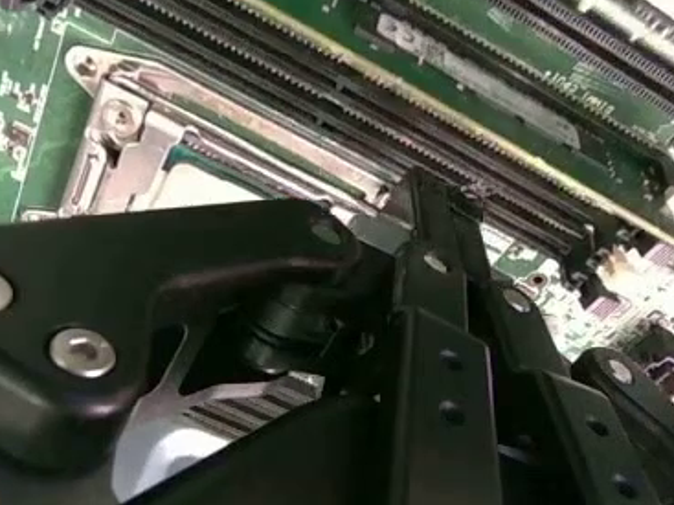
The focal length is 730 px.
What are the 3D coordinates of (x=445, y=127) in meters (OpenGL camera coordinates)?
(0.025, 0.029, -0.166)

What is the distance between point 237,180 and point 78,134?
0.044m

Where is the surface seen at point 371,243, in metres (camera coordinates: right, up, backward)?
(0.006, 0.002, -0.127)

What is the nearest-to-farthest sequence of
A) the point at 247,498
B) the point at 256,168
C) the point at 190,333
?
the point at 247,498, the point at 190,333, the point at 256,168

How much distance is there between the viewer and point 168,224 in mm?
96

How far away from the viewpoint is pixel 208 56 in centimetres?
16.2

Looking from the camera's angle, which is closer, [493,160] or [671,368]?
[493,160]

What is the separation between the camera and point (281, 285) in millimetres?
103

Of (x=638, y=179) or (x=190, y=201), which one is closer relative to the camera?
(x=638, y=179)

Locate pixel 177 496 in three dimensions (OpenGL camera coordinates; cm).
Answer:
(-1.4, -2.2, -6.7)

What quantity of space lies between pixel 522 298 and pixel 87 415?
8.3cm

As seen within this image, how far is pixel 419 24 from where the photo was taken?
0.148 meters

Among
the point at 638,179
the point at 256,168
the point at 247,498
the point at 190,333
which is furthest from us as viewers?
the point at 256,168

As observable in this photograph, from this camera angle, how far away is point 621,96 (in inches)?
6.20

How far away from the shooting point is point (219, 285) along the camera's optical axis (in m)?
0.093

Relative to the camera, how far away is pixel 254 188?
0.598ft

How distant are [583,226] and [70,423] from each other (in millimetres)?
138

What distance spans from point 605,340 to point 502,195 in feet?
0.195

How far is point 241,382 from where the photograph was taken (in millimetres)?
105

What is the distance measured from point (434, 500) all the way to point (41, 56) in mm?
149

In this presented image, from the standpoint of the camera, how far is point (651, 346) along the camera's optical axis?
0.649ft

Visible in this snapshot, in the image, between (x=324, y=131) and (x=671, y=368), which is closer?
(x=324, y=131)
